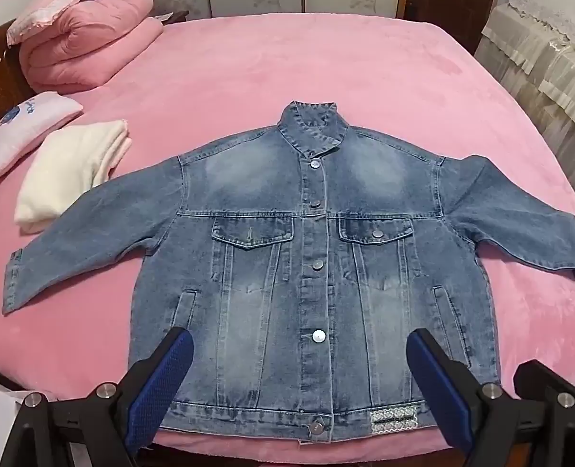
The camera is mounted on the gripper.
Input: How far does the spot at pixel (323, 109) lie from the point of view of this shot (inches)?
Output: 26.7 in
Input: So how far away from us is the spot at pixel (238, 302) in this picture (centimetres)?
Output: 46.9 cm
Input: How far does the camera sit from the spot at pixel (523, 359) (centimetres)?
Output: 35.9 cm
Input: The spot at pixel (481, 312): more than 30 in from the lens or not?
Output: no
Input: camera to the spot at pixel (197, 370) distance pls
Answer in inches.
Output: 15.8 in
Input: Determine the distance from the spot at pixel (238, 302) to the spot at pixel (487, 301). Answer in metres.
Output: 0.446 m
